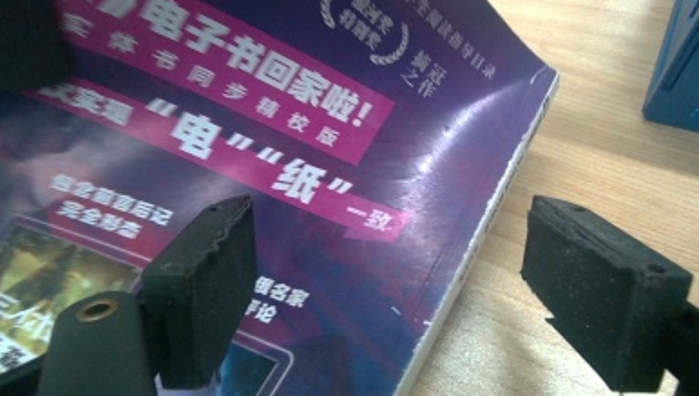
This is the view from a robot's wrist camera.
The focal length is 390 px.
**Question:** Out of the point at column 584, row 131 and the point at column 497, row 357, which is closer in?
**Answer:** point at column 497, row 357

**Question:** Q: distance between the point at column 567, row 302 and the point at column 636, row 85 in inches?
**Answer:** 5.4

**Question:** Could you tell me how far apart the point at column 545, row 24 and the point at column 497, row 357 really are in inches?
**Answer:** 6.8

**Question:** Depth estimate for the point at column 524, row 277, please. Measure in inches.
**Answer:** 3.6

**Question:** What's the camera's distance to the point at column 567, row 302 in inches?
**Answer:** 3.0

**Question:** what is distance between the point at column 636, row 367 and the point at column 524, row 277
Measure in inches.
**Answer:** 1.2

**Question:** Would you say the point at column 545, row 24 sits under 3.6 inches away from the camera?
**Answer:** No.

